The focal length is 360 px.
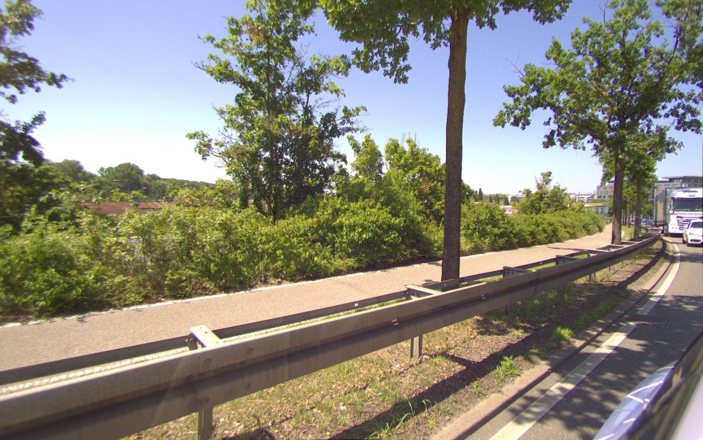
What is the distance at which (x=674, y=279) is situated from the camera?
27.4 feet

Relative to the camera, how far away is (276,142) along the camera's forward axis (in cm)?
910

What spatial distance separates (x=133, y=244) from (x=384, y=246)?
16.6 feet

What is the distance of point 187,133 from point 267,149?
6.10ft

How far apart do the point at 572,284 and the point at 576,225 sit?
17960 mm

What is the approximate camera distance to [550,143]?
13.5m

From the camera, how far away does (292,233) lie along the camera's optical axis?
807 cm

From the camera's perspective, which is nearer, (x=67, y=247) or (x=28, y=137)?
(x=67, y=247)

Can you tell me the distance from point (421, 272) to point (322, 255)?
86.2 inches

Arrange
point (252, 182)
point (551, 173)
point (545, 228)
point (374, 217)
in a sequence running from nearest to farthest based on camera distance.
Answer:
point (374, 217) → point (252, 182) → point (545, 228) → point (551, 173)

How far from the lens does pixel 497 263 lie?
9408mm

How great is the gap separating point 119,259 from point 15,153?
7915 millimetres

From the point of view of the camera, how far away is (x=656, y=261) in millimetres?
10616

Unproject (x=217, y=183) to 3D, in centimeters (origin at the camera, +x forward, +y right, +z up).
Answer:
(934, -333, 80)

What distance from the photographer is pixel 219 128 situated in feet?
31.2

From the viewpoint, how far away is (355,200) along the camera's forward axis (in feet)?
30.9

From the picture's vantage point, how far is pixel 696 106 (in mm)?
13322

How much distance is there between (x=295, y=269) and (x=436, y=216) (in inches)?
310

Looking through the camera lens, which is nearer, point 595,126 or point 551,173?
point 595,126

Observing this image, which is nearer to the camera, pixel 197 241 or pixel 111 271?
pixel 111 271

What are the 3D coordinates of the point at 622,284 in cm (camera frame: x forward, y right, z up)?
(687, 521, -125)

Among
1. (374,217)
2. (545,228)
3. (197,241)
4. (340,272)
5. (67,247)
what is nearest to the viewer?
(67,247)

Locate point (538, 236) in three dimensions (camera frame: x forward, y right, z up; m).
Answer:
(15.83, 8.33, -0.87)
